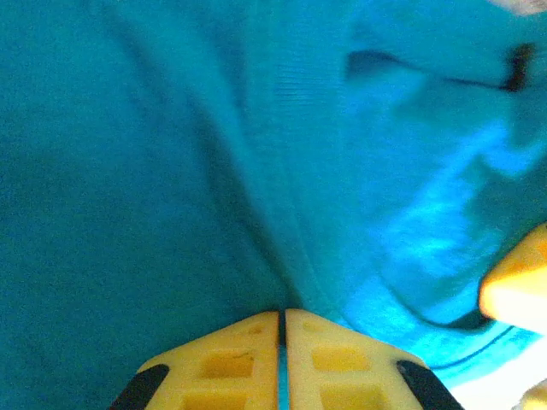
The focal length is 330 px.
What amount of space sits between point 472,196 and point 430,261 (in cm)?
2.7

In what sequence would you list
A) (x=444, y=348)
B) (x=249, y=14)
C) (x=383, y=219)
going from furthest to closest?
(x=444, y=348), (x=383, y=219), (x=249, y=14)

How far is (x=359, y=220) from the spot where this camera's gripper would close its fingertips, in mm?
37

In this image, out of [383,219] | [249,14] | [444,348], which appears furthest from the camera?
[444,348]

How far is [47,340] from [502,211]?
0.142 m

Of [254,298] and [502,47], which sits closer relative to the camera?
[254,298]

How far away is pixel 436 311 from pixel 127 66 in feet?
0.392

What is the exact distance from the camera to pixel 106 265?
74 mm

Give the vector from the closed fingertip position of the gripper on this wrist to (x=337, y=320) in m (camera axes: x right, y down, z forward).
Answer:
(0.017, 0.001, 0.007)

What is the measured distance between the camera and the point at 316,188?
0.087 m

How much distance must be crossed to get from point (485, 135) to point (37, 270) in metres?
0.131

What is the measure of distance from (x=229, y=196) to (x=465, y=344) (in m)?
0.110

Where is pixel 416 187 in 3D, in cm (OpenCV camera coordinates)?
(4.3, -0.6, 10.2)

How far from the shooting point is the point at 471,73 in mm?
107

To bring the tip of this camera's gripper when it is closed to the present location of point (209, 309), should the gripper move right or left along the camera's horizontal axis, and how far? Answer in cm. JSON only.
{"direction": "left", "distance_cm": 1.9}

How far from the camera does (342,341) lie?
0.072 metres

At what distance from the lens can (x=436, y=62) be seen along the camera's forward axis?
0.099 meters

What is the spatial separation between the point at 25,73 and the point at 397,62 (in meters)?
0.088

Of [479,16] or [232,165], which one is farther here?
[479,16]

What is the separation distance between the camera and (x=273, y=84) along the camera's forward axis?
0.075 m

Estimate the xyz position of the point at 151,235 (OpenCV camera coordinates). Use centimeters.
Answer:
(-2.9, 0.7, 7.7)

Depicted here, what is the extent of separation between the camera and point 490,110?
4.28 inches

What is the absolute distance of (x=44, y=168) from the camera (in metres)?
0.065

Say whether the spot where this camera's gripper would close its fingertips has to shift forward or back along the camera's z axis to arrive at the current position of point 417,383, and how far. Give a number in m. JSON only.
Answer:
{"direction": "back", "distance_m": 0.037}

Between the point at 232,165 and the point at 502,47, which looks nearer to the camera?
the point at 232,165

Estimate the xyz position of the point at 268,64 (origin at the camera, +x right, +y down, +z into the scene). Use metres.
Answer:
(-0.002, -0.031, 0.073)

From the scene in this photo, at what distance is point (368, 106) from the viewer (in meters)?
0.091
